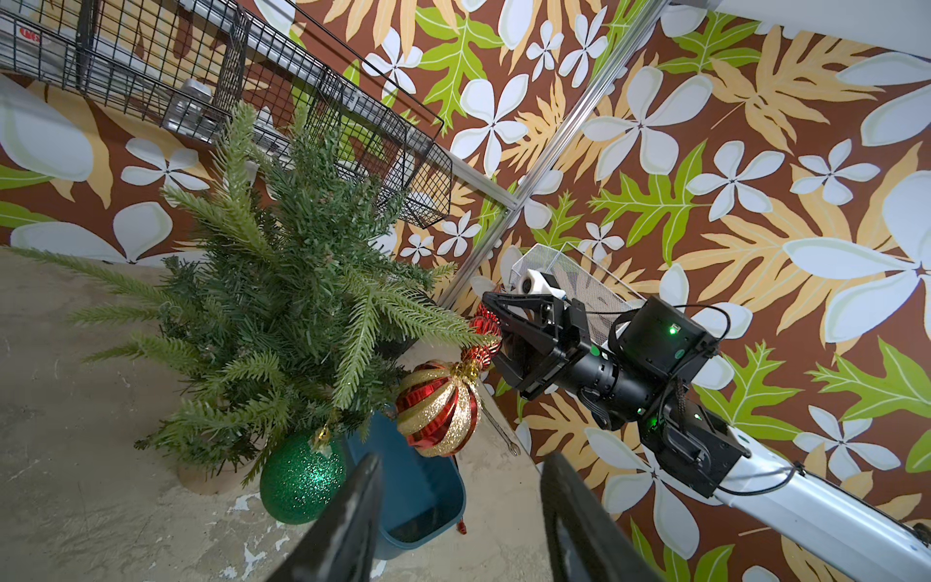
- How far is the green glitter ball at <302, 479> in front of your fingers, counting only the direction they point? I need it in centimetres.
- roughly 7.9 cm
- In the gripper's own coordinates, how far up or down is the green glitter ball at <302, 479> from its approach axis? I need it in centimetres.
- down 11.9 cm
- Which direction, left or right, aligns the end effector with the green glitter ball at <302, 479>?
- left
